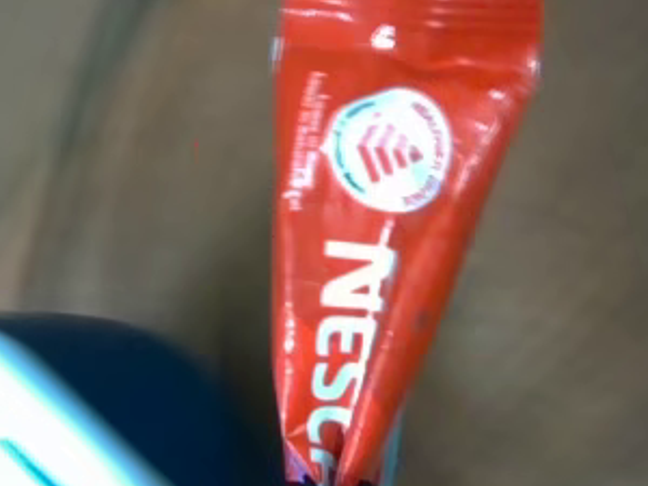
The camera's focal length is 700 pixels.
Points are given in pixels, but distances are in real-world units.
Question: How distant is point [152, 379] from point [320, 5]?
Answer: 0.101m

Question: Farther one, point [182, 117] or point [614, 238]?
Answer: point [182, 117]

Question: From the camera, how far is point [152, 379]?
Answer: 0.160m

Question: How far do you reckon point [351, 16] is from point [182, 117]?
Answer: 0.134m

Question: Estimate how far from the lens point [320, 5] is.
Answer: 0.091m

Question: What's the range from the camera to point [351, 16]?
Answer: 0.089m

Question: What's the distance from my viewpoint to point [299, 9]?
Answer: 0.092m

